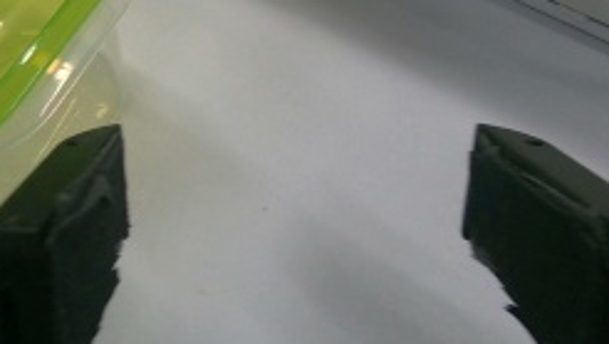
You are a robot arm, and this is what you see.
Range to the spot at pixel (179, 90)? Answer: 174 millimetres.
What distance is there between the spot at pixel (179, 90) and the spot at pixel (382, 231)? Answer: 79 millimetres.
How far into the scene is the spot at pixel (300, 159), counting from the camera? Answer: 162 millimetres.
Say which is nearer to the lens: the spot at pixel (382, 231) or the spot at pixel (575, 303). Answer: The spot at pixel (575, 303).
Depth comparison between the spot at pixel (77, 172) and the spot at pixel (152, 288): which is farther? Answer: The spot at pixel (152, 288).
